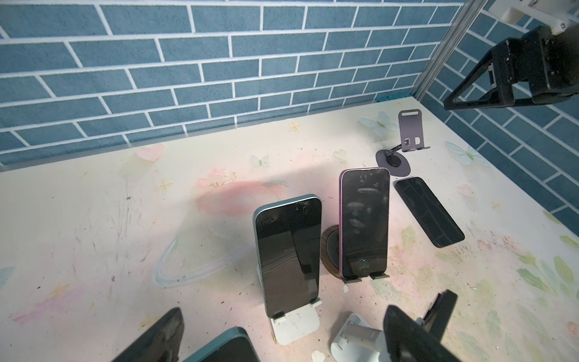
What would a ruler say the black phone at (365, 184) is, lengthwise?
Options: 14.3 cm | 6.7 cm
14.3 cm
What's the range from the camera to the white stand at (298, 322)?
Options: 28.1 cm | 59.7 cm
28.1 cm
